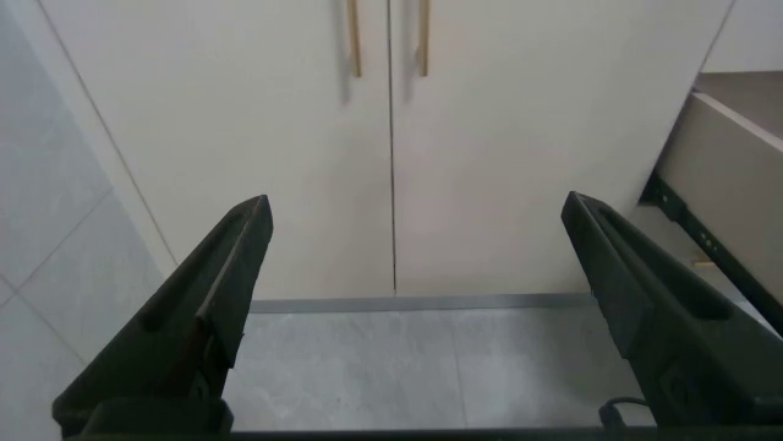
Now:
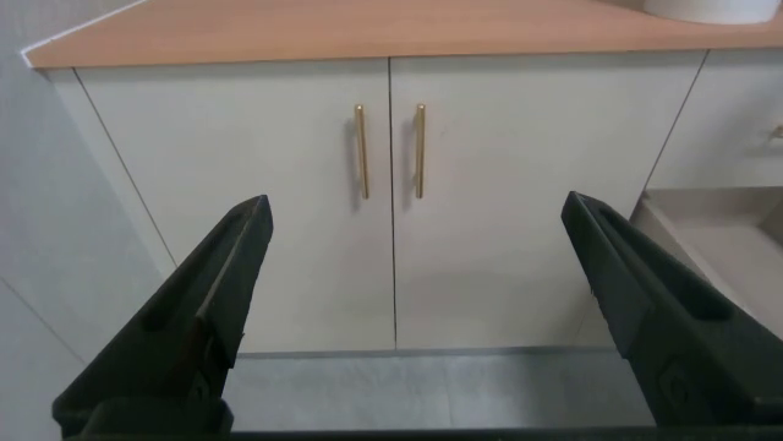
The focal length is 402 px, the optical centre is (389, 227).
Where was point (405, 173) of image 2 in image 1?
[406, 46]
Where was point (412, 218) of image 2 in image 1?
[415, 114]
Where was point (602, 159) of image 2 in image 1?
[648, 28]
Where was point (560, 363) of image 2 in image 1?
[581, 317]
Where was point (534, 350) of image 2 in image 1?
[551, 304]
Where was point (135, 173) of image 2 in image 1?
[74, 45]
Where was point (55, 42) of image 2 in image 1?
out of view
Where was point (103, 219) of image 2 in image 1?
[35, 103]
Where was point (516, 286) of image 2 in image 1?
[536, 211]
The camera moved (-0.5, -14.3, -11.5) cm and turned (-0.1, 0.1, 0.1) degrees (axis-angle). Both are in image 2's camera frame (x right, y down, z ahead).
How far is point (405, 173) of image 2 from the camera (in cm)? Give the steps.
In image 1: (406, 46)
Lens distortion: small
Corrected for the turn = (406, 46) rotated by (0.1, -0.1, -0.1) degrees = (405, 45)
Disparity in y = 45 - 173 = -128 px
Pixels from centre = 45 - 227 = -182 px
Depth = (focal length × move down - pixels from centre × move ahead) / disparity = (402 × (-14.3) - (-182) × (-11.5)) / (-128) = (-5748.6 - 2093) / (-128) = -7841.6 / (-128) = 61.3 cm
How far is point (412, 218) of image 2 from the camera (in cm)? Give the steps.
In image 1: (415, 114)
Lens distortion: small
Corrected for the turn = (415, 114) rotated by (0.1, -0.1, -0.1) degrees = (414, 113)
Disparity in y = 113 - 218 = -105 px
Pixels from centre = 113 - 227 = -114 px
Depth = (focal length × move down - pixels from centre × move ahead) / disparity = (402 × (-14.3) - (-114) × (-11.5)) / (-105) = (-5748.6 - 1311) / (-105) = -7059.6 / (-105) = 67.2 cm
